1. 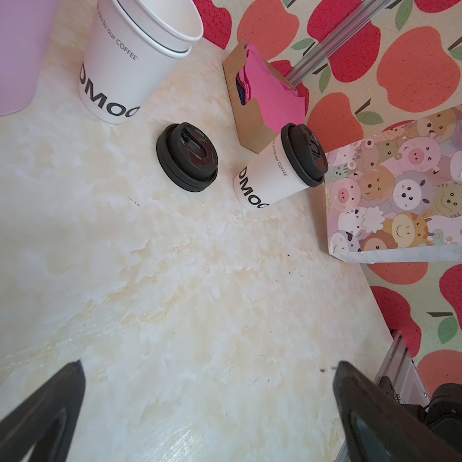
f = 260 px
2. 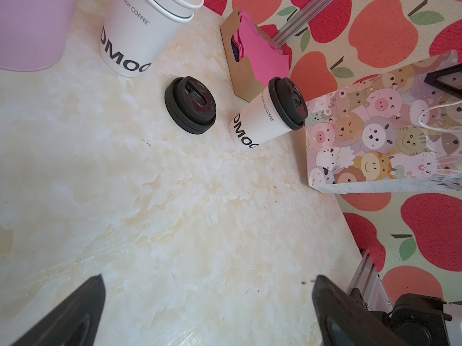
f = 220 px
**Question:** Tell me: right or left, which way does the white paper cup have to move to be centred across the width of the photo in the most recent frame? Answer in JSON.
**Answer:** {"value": "right"}

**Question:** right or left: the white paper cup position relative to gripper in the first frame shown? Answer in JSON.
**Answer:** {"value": "left"}

